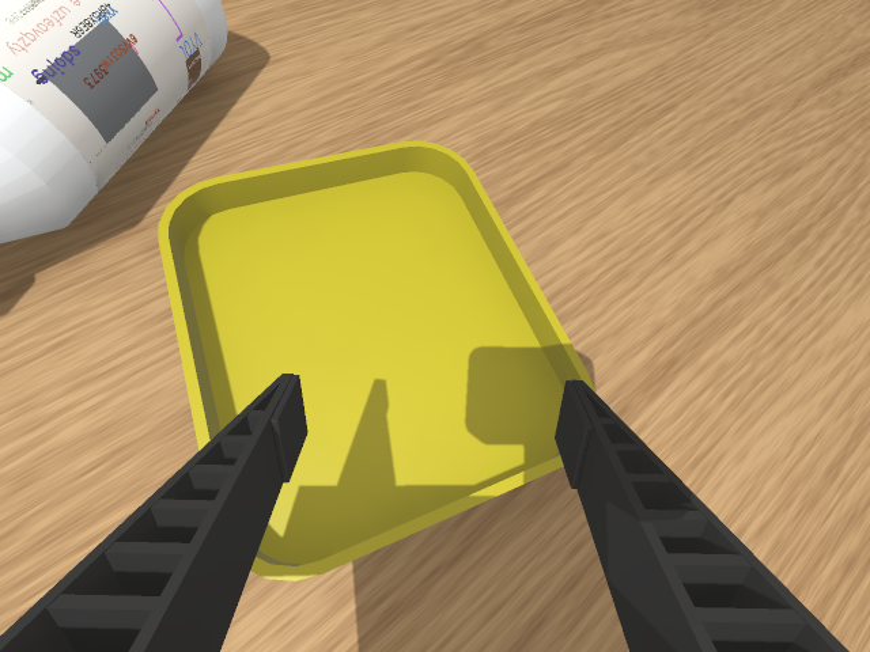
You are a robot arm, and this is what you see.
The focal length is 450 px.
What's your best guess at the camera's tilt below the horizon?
63 degrees.
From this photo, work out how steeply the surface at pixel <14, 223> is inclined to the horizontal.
76 degrees.
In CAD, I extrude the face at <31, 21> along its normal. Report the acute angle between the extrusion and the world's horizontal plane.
61 degrees.
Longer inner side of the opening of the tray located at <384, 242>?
14.6cm.
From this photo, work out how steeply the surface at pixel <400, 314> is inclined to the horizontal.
0 degrees.
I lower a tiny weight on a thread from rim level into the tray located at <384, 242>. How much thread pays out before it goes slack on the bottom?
1.5cm.
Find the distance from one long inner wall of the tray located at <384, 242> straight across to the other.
12.4cm.
